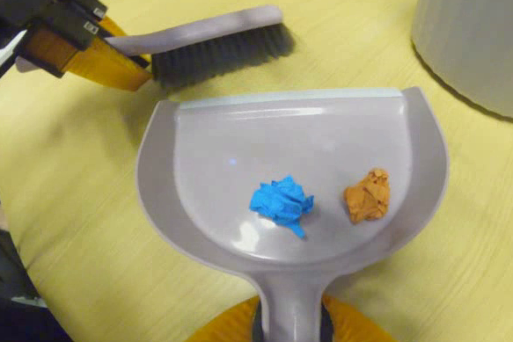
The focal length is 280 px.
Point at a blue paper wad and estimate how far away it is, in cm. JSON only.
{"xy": [282, 200], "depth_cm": 16.2}
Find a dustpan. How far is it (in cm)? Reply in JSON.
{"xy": [293, 156], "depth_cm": 18.7}
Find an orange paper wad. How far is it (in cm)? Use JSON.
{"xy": [368, 194], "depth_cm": 16.5}
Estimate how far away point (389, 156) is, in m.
0.183
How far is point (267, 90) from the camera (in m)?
0.225
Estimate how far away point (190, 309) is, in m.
0.152
